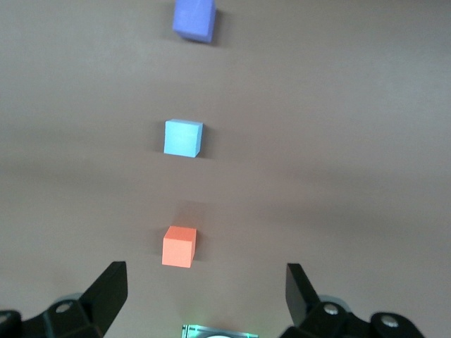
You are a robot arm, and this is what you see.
Q1. Which horizontal and vertical shift centers the end effector on the blue block at [193, 24]? Answer in a sentence.
A1. Jog 4.2 centimeters to the left and 26.7 centimeters up.

Q2. Which way must you shift to be aligned with the orange block at [179, 241]: left or right? Tell me briefly.
A2. Hmm, left.

Q3. How far forward until the jaws are level with the blue block at [193, 24]? Tell me briefly.
A3. 32.0 centimeters more.

Q4. What's the distance from my viewpoint to the orange block at [179, 241]? Answer in a sentence.
A4. The orange block at [179, 241] sits about 56.4 centimeters away.

